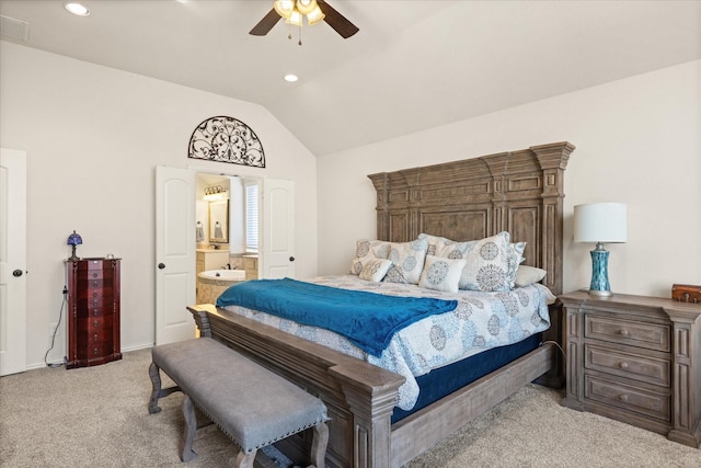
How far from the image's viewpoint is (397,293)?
9.30ft

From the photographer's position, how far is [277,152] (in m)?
5.30

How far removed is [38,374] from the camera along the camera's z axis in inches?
131

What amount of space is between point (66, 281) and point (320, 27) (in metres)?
3.46

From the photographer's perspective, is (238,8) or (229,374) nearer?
(229,374)

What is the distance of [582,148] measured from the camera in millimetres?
3080

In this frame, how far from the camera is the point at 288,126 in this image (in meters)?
5.33

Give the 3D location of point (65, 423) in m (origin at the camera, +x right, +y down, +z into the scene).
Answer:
(-1.89, 1.26, 2.41)

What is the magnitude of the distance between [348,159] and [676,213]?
3663mm

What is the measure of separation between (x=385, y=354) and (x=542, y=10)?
2662 millimetres

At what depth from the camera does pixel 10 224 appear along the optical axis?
10.9 feet

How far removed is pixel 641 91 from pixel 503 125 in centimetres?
108

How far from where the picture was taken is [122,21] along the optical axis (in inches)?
122

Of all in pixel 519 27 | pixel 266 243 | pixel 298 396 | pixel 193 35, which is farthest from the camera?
pixel 266 243

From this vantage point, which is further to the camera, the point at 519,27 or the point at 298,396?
the point at 519,27

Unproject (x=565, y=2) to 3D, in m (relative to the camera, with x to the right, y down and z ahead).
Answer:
(1.49, -1.60, 2.53)

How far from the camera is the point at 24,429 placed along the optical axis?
2332 millimetres

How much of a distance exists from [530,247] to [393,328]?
85.0 inches

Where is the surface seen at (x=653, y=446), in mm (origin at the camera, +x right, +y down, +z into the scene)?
(1784, 1252, 2145)

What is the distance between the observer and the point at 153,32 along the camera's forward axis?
10.7ft

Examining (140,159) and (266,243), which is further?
(266,243)

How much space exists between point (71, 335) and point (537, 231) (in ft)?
14.6

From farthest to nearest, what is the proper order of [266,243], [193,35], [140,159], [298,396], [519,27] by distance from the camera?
1. [266,243]
2. [140,159]
3. [193,35]
4. [519,27]
5. [298,396]
